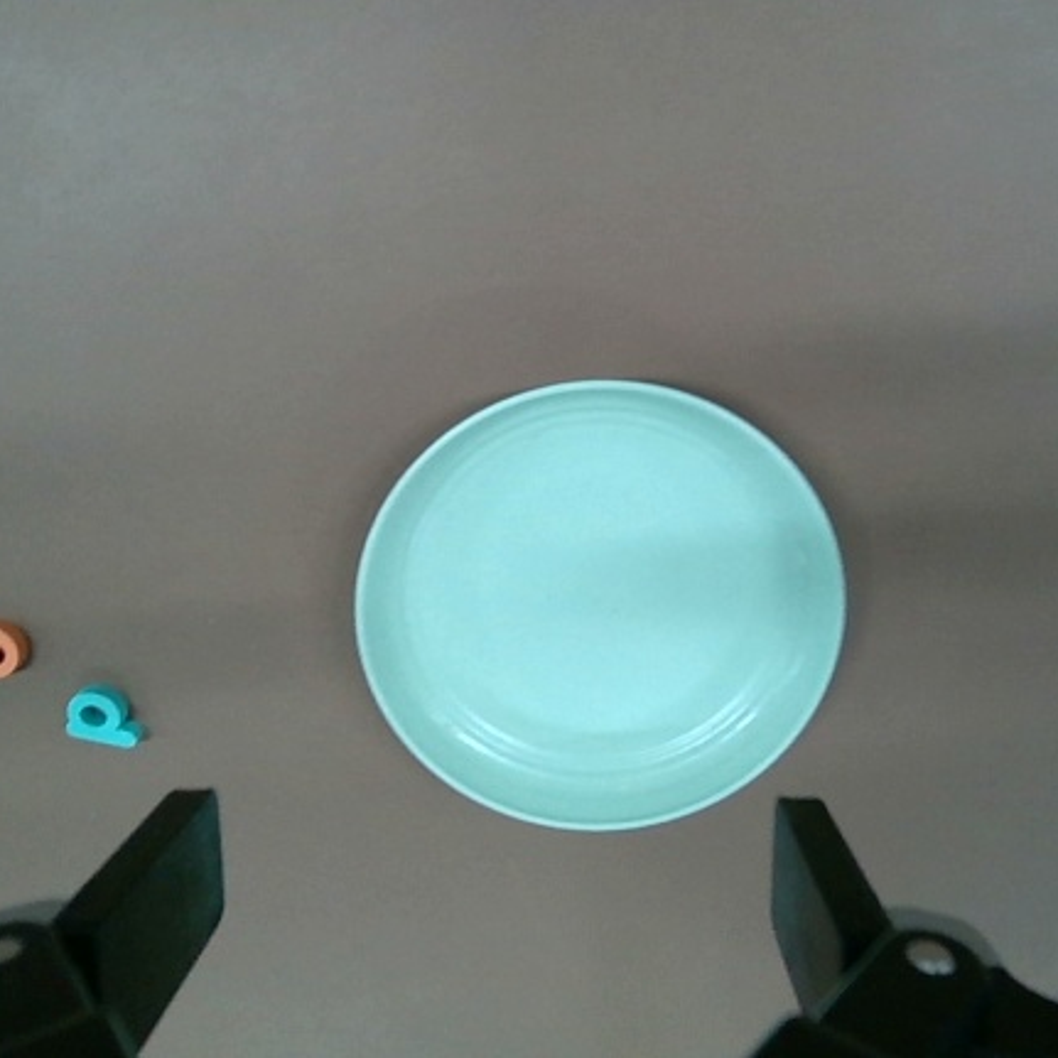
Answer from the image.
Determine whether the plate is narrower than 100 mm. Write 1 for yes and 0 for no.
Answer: 0
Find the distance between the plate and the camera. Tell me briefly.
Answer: About 407 mm from the camera.
